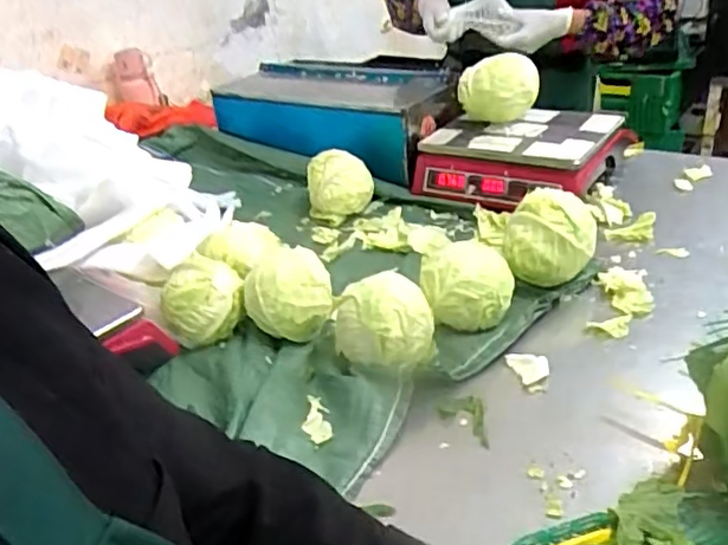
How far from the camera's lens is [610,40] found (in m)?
1.299

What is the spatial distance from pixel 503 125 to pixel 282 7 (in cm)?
144.4

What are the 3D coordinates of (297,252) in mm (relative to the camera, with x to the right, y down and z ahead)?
(-93, -28, 947)

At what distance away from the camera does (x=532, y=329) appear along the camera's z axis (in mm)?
885

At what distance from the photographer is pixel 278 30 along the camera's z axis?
7.998ft

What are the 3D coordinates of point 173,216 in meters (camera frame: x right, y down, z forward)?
(-0.311, -0.091, 1.098)

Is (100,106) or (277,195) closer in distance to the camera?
(100,106)

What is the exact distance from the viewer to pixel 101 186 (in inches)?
40.38

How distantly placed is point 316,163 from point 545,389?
2.062 ft

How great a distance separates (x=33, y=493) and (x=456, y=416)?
59.4cm

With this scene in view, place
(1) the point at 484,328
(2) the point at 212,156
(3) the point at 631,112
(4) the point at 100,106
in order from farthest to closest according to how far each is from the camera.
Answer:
(3) the point at 631,112
(2) the point at 212,156
(4) the point at 100,106
(1) the point at 484,328

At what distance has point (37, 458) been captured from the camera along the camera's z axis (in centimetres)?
22.2

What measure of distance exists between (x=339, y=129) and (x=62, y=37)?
2.719 feet

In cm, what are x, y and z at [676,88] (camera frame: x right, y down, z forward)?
(110.4, -65.2, 240.9)

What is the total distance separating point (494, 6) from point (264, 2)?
1.239m

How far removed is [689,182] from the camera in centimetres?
117.3

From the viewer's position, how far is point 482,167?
1.171m

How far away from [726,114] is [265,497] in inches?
99.03

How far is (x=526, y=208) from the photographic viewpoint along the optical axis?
3.088 ft

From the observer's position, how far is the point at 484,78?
1163 mm

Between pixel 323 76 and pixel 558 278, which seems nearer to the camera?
pixel 558 278

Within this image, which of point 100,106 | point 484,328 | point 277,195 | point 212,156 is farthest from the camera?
point 212,156

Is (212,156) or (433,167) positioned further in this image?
(212,156)
